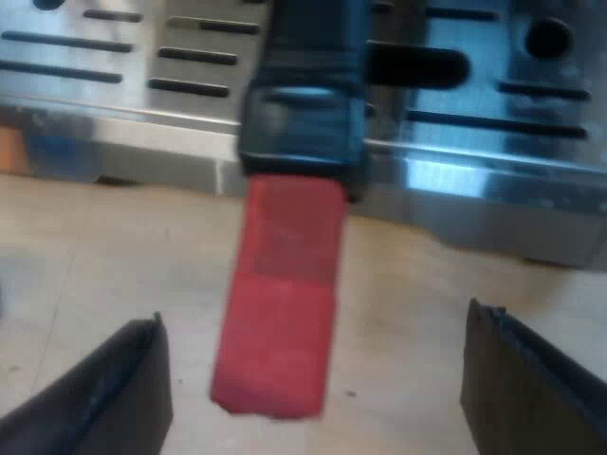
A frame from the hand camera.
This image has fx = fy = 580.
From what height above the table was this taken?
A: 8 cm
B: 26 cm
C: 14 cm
B
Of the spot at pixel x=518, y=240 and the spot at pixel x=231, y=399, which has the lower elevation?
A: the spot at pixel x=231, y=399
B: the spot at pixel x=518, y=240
B
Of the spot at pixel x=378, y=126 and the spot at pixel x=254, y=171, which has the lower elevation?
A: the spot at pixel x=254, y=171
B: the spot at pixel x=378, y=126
B
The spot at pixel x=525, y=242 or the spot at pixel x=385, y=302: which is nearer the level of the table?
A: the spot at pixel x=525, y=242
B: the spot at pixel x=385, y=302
B
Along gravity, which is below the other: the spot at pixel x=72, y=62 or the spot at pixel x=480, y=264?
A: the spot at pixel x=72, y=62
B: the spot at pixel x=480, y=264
B
